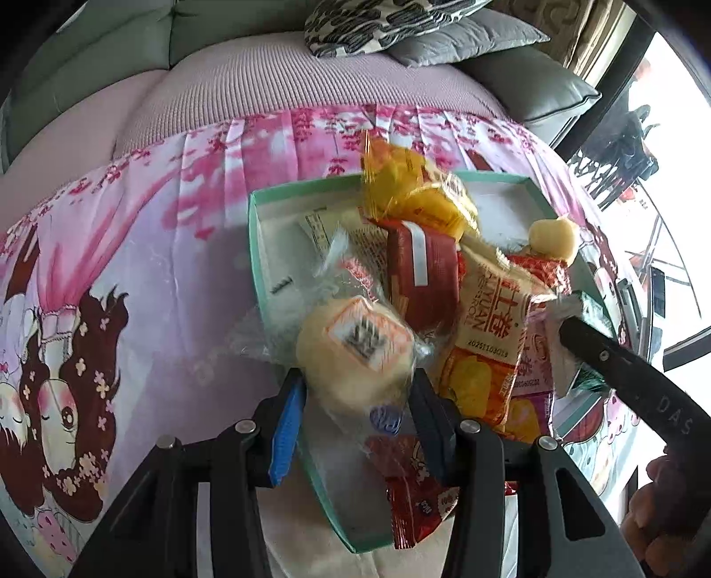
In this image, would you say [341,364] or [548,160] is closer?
[341,364]

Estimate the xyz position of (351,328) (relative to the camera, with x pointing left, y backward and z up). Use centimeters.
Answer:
(0.1, -10.7, -0.9)

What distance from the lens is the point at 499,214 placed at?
0.781 ft

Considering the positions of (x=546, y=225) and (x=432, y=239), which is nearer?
(x=432, y=239)

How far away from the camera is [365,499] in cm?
13.3

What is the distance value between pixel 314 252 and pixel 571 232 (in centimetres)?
21.2

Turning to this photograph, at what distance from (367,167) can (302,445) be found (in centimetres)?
16.8

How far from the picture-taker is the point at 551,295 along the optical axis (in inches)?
4.78

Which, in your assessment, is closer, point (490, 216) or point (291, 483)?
point (291, 483)

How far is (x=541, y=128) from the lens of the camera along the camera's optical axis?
418 millimetres

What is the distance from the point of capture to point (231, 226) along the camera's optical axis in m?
0.189

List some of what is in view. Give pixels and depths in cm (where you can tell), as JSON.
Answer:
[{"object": "pale bun", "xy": [350, 355], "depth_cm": 10.4}, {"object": "pale pink ribbed cover", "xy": [289, 84], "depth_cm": 28.6}, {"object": "box", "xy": [255, 248], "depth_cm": 15.6}, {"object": "window", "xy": [675, 147]}, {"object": "pink cartoon-print cloth", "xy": [155, 231], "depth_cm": 17.8}]

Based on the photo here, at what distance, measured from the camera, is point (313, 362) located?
0.356 ft

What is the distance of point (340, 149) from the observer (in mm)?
240

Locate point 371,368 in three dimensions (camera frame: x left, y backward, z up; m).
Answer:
(-0.007, -0.103, -0.024)

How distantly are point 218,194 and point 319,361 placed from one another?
0.596 ft

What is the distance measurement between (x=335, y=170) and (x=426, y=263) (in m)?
0.136

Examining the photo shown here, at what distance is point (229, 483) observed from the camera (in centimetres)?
5.2
